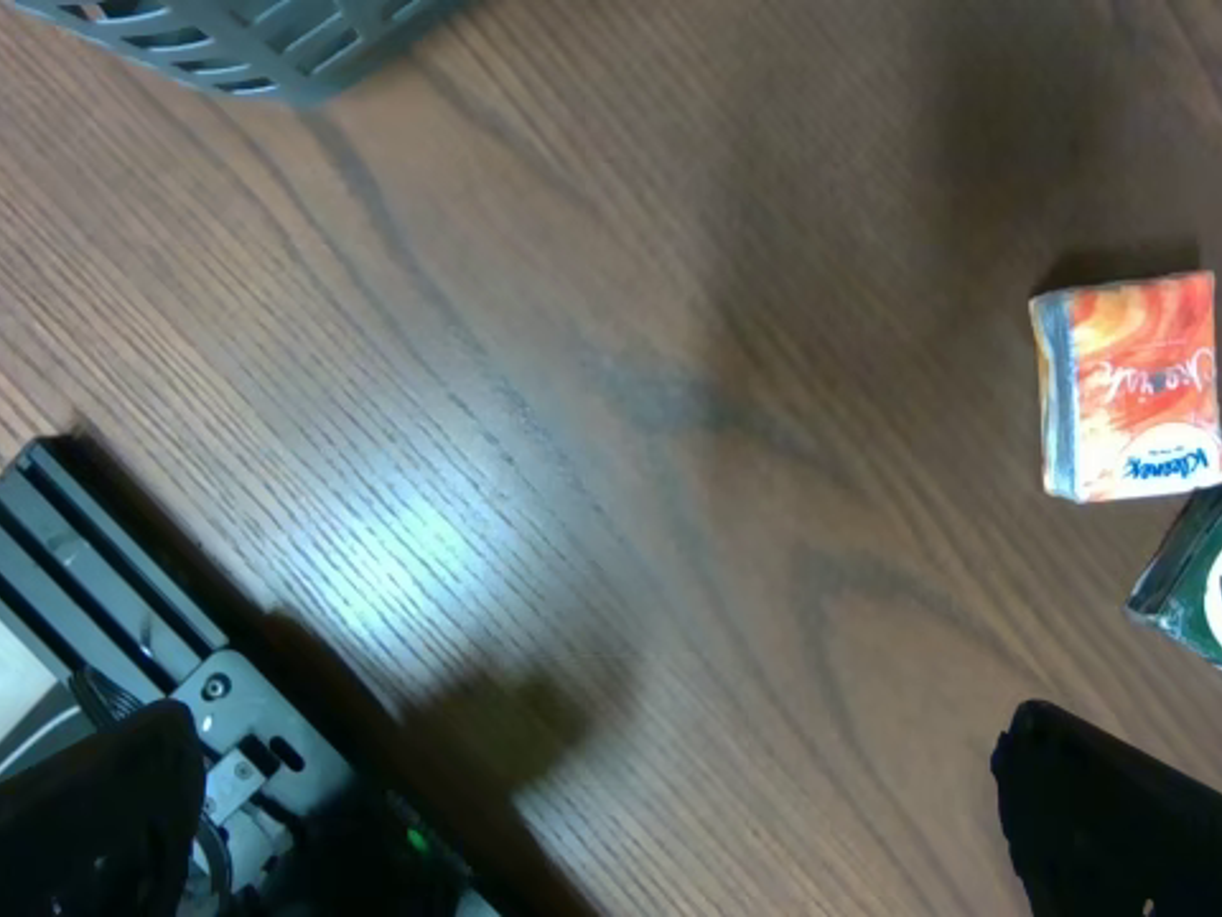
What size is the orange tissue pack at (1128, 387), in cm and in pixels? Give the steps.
Actual span: about 7.2 cm
Endpoints: (1119, 282), (1139, 495)
Span in the image = sqrt((1139 - 1119)^2 + (495 - 282)^2) = 214 px
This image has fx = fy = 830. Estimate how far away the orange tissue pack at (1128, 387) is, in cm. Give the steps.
Distance = focal length * actual span / span in the image = 830 * 7.2 / 214 = 27.9 cm
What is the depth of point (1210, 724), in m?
0.310
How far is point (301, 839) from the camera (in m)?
0.295
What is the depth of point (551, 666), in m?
0.320
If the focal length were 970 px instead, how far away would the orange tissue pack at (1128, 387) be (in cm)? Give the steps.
Distance = focal length * actual span / span in the image = 970 * 7.2 / 214 = 32.6 cm
